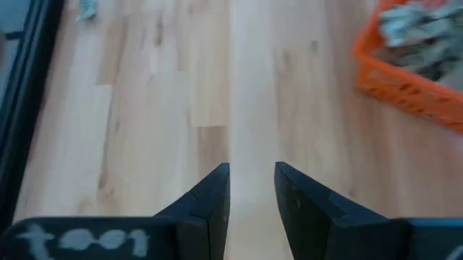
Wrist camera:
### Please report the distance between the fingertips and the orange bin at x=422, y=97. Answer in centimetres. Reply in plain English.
The separation between the fingertips and the orange bin at x=422, y=97 measures 12.5 cm.

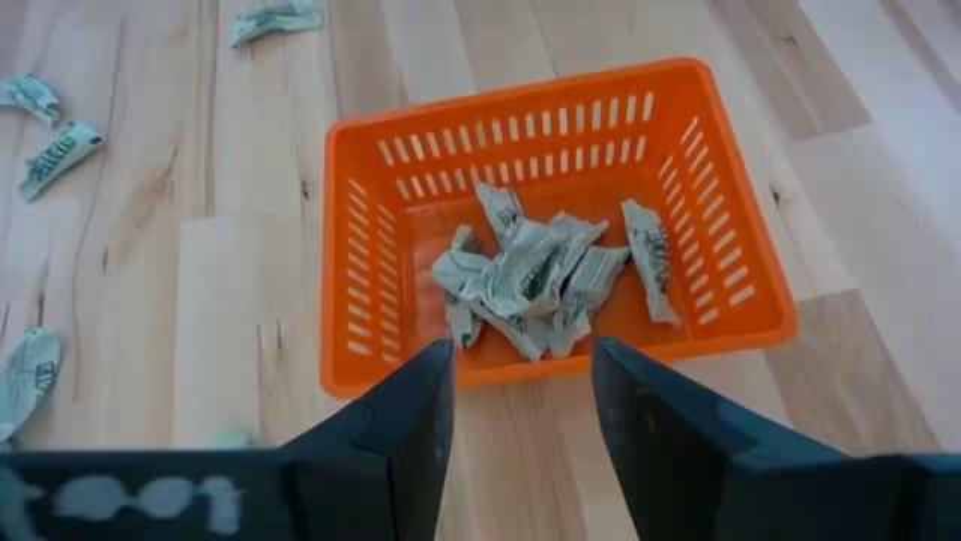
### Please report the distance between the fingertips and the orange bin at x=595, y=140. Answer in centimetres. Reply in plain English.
The separation between the fingertips and the orange bin at x=595, y=140 measures 13.7 cm.

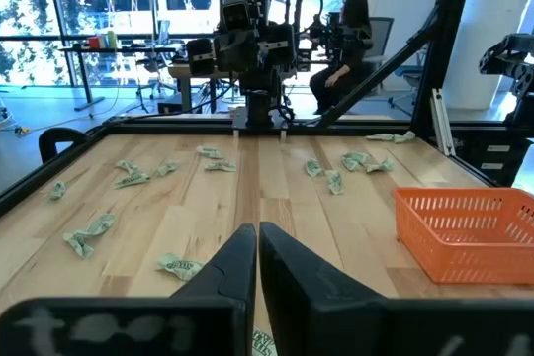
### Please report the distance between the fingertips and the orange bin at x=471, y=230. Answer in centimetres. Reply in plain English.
The separation between the fingertips and the orange bin at x=471, y=230 measures 40.2 cm.

